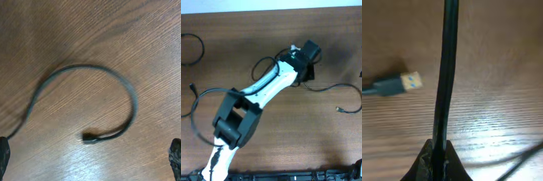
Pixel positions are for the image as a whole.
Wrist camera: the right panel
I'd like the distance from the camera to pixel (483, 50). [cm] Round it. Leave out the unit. 14
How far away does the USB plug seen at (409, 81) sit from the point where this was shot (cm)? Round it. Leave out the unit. 12
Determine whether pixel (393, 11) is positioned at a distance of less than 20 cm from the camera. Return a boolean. True
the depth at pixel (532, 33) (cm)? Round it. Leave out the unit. 15
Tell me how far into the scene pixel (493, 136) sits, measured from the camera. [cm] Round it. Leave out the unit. 16
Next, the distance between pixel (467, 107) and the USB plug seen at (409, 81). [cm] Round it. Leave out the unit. 5
